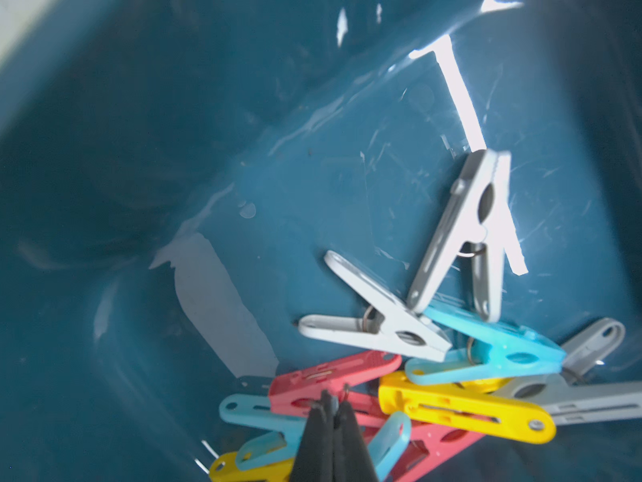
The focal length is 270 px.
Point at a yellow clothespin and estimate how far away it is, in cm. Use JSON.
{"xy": [446, 404], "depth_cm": 10.1}
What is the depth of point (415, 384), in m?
0.105
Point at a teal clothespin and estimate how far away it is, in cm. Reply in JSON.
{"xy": [246, 410], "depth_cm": 11.5}
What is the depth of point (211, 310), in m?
0.112
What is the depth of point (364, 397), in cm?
11.2
